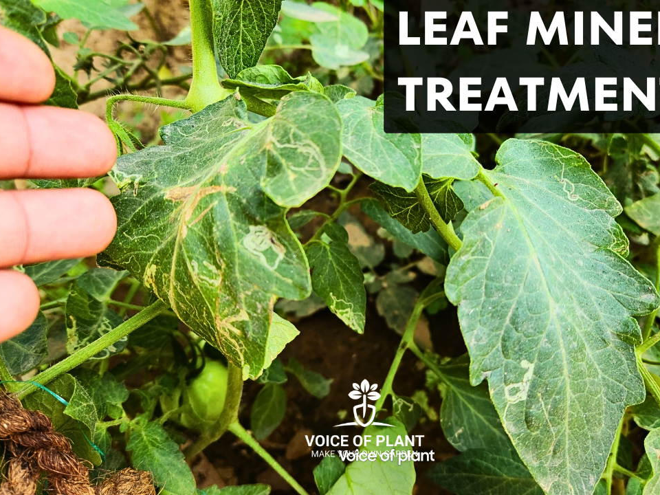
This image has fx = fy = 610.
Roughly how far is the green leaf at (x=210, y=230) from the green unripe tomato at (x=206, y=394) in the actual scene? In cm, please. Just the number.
9.2
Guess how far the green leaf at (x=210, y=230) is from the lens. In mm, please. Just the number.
110
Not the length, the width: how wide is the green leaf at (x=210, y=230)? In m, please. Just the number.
0.045
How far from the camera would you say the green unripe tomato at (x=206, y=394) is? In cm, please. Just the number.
18.5
